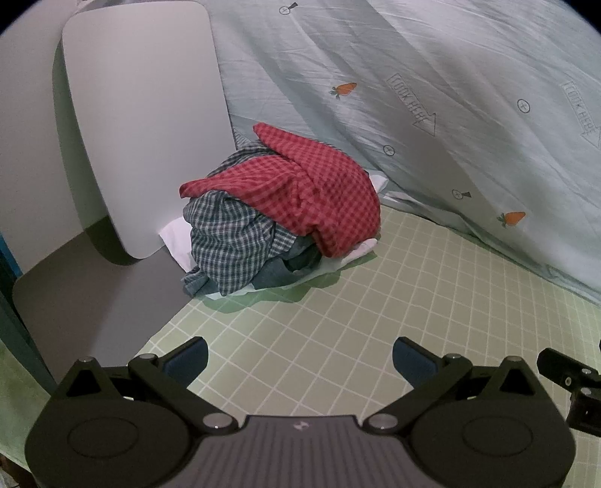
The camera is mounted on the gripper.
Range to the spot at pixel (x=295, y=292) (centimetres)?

46.2 centimetres

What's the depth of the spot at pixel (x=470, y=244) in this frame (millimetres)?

566 millimetres

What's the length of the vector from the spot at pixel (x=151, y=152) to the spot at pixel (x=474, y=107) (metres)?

0.668 metres

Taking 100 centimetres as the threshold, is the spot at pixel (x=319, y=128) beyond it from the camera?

no

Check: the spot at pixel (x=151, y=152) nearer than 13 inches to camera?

no

